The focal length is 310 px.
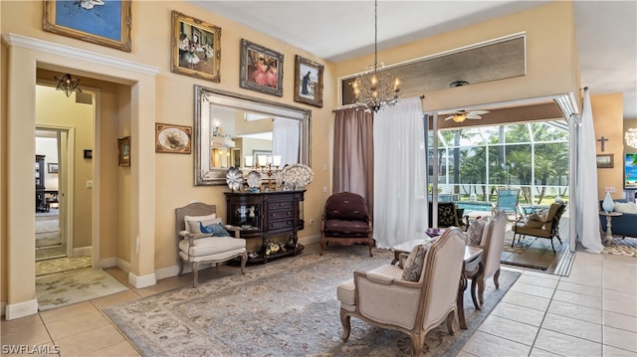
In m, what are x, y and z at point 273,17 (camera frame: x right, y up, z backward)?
(-0.66, 2.37, -4.55)

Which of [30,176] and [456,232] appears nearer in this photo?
[456,232]

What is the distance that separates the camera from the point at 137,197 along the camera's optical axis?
3.70 meters

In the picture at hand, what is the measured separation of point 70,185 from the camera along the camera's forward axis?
16.3ft

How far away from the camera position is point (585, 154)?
18.6 feet

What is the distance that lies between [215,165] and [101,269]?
2.14 meters

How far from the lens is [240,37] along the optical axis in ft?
15.8

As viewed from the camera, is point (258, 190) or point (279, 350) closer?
point (279, 350)

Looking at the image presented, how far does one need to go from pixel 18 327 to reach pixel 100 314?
589mm

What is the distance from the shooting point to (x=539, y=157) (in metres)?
9.40

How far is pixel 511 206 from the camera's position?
8.18 meters

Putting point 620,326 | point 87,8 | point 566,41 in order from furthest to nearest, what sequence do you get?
point 566,41 → point 87,8 → point 620,326

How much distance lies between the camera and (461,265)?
250 cm

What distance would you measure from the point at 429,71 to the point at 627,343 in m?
4.20

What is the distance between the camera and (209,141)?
448cm

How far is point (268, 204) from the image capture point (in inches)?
187

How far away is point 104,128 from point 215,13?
2300 mm

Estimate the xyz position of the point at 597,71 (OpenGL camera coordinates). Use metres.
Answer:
(5.71, 2.20, -6.34)

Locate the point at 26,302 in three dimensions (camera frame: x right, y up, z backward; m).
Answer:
(-2.78, -1.18, -2.94)

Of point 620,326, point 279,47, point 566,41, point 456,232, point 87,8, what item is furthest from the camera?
point 279,47

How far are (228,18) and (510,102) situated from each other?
4.31m

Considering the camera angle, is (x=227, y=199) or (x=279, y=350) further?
(x=227, y=199)

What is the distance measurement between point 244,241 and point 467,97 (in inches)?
157
